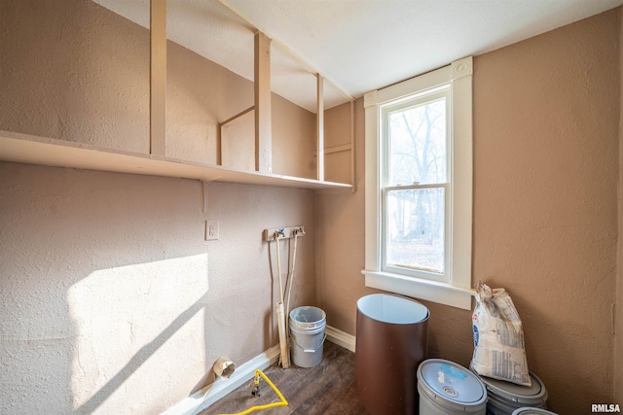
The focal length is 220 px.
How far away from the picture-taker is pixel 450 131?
151cm

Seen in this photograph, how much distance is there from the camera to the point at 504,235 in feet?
4.30

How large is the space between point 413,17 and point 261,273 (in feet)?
5.93

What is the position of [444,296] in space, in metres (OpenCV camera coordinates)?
(0.90, 0.60, 1.49)

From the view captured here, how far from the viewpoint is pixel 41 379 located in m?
0.89

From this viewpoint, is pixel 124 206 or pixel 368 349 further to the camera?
pixel 368 349

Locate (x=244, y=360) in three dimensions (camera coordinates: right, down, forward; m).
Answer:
(-0.47, 1.08, 1.57)

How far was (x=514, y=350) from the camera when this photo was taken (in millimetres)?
1135

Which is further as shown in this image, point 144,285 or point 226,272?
point 226,272

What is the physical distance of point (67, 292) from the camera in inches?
37.1

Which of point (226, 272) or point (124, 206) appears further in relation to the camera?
point (226, 272)

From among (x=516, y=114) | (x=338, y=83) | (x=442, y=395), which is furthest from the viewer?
(x=338, y=83)

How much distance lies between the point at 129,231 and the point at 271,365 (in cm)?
137

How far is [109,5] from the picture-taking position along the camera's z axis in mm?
1031

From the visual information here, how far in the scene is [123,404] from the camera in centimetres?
108

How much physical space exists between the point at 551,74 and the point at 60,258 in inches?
99.5

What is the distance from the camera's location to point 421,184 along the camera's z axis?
5.40 ft

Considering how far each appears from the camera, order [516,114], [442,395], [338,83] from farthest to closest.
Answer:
[338,83], [516,114], [442,395]

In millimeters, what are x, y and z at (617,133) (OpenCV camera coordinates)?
(1440, -348, 1042)

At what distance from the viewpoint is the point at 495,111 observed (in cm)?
133

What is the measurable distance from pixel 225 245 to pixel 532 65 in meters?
2.10

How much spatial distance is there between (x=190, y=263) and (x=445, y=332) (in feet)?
5.66

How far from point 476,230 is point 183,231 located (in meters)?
1.79
